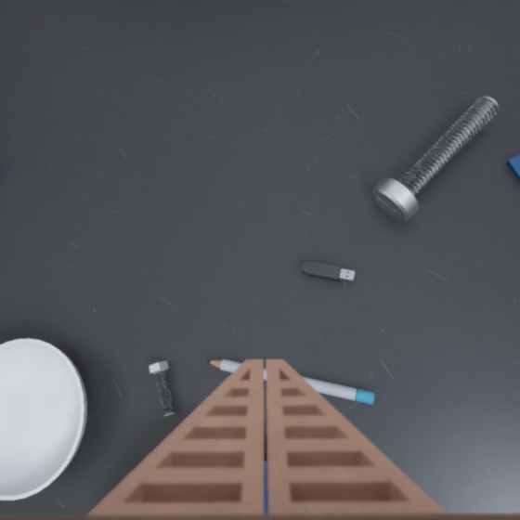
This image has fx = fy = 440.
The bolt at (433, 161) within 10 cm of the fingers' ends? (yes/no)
no

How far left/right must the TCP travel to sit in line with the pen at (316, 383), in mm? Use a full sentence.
With respect to the gripper tips, the lateral displacement of the pen at (316, 383) is 43 mm right.

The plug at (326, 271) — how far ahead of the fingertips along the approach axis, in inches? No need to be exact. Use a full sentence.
Counting only the direction the gripper points, the plug at (326, 271) is ahead of the jaw tips by 10 in.

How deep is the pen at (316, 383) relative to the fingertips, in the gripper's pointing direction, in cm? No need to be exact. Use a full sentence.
The forward offset of the pen at (316, 383) from the gripper's fingertips along the gripper's pointing direction is 21 cm.

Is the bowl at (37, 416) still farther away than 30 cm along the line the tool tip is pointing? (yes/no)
no

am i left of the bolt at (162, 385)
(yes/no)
no

